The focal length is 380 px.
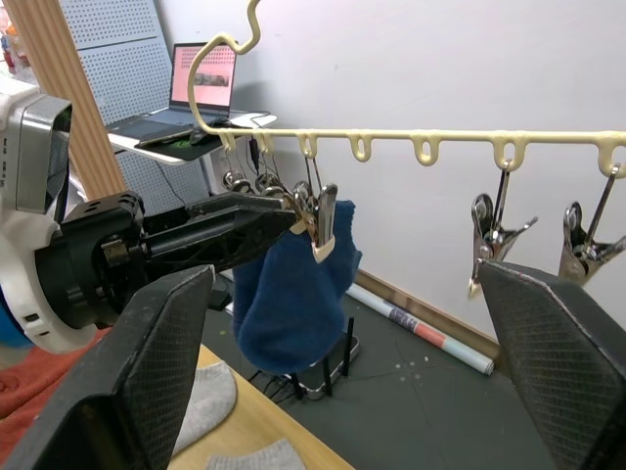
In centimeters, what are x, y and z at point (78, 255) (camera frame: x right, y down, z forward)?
(-9.7, 1.0, 15.7)

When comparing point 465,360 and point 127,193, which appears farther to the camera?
point 465,360

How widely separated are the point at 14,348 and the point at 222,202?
111 millimetres

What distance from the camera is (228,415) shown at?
386 mm

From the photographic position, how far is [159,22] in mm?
1465

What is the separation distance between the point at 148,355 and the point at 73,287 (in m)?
0.115

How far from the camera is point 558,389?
0.234 ft

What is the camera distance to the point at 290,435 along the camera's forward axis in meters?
0.366

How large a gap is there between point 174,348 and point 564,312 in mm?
76

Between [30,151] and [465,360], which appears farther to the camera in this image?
[465,360]

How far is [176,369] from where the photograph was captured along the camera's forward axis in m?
0.077

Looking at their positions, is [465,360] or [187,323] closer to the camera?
[187,323]

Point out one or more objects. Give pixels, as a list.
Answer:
- dark blue sock (291, 294)

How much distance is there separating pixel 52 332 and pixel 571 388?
0.586 feet

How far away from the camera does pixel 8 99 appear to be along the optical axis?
0.130 metres

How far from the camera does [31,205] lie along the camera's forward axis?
0.141m

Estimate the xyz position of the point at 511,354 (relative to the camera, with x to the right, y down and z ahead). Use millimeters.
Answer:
(47, 29, 89)

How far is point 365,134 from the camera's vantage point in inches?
7.14
